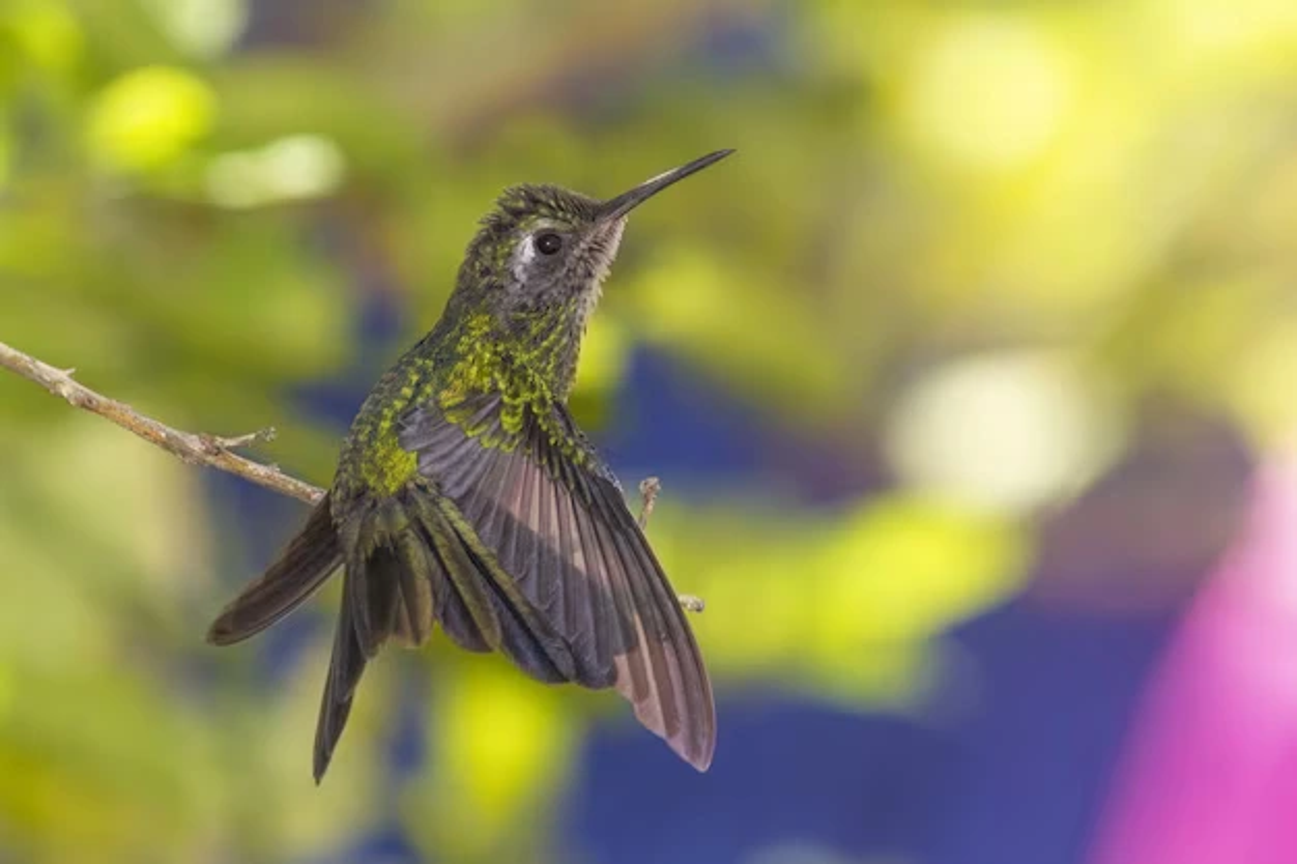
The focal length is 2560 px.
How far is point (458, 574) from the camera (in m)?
0.299
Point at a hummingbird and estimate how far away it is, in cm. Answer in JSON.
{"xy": [494, 492], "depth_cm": 30.5}
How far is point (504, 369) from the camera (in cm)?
32.9
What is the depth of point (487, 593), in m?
0.291
